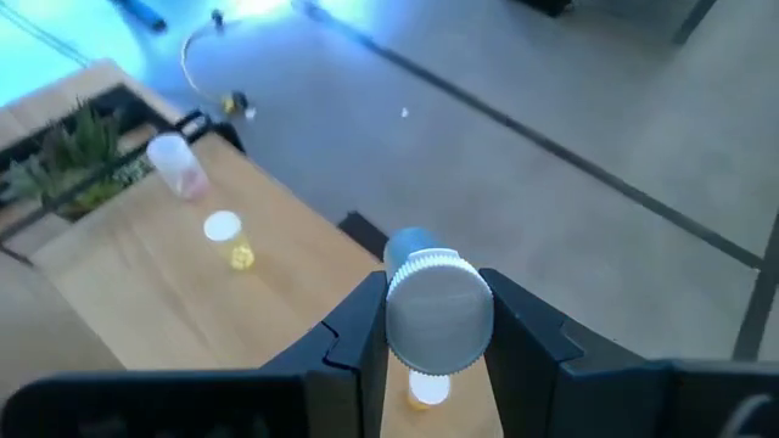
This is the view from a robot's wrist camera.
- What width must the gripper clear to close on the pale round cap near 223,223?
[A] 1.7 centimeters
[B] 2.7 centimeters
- [B]
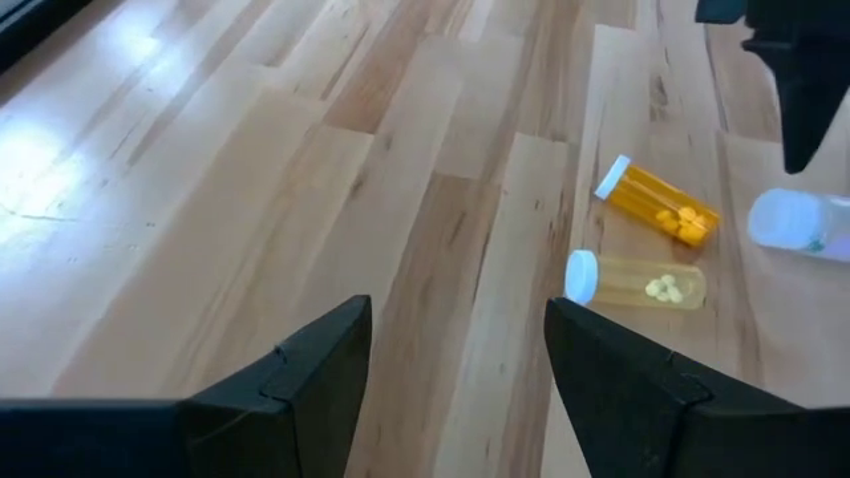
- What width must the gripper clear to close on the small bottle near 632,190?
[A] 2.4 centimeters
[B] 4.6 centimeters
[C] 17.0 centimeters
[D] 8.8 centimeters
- [A]
